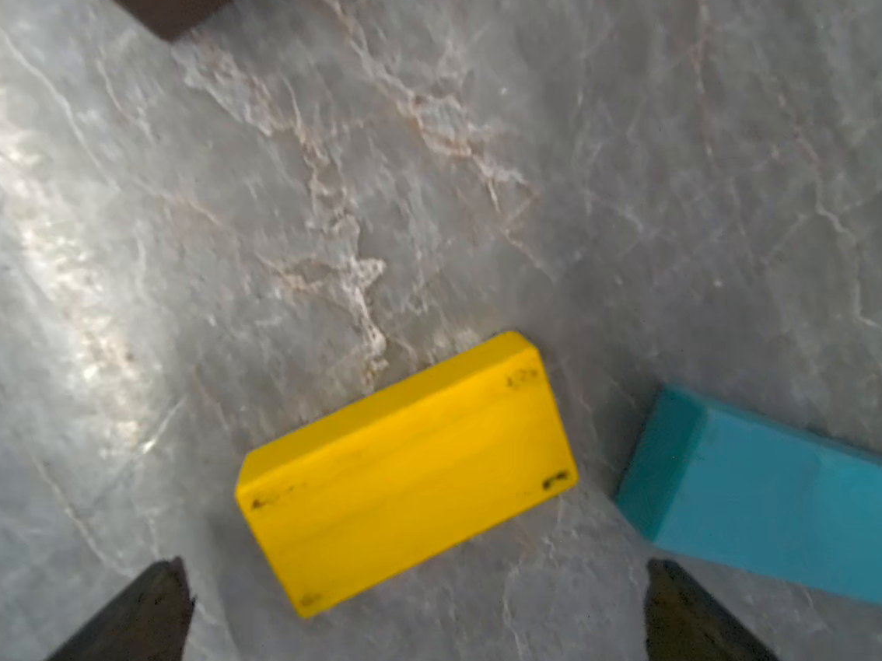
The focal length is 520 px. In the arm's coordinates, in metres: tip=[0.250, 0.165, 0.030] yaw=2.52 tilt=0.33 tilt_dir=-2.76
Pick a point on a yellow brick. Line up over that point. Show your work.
Yellow brick: pixel (404, 475)
Where the gripper would land: (401, 582)
Error right in the picture ≈ 0.000 m
Error up in the picture ≈ 0.020 m
Picture right, in the arm's axes = (cos(yaw), sin(yaw)) = (cos(2.52), sin(2.52)) = (-0.813, 0.582)
Picture up, in the arm's axes = (-sin(yaw), cos(yaw)) = (-0.582, -0.813)
Move = error right × picture right + error up × picture up = 0.000 × (-0.813, 0.582) + 0.020 × (-0.582, -0.813) = (-0.012, -0.016) m
New position = tip + move = (0.250, 0.165) + (-0.012, -0.016) = (0.238, 0.149) m
Distance to move = √((-0.012)² + (-0.016)²) = 0.02000 m
Lined up already (within 0.02 m)? 0.02000 ≥ 0.02, so no
